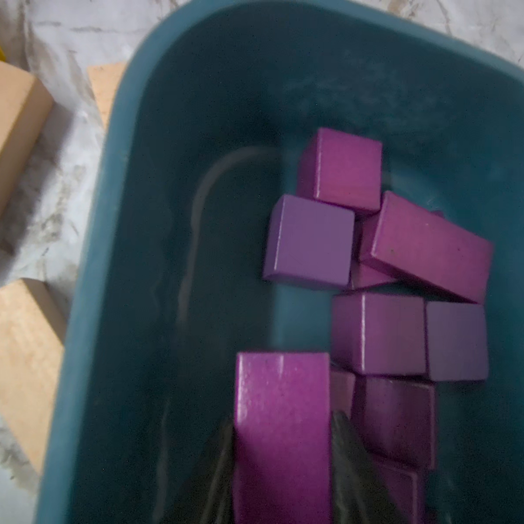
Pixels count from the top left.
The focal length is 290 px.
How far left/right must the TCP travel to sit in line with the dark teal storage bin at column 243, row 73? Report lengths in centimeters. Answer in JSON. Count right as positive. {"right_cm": -1.4}
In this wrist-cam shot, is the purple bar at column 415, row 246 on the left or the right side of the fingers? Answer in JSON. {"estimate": "right"}
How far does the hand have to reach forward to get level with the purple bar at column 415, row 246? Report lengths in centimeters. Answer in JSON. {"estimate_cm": 5.2}
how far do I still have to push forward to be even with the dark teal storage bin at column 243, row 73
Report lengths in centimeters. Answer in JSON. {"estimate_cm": 5.2}
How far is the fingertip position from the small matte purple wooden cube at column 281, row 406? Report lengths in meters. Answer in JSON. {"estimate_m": 0.014}
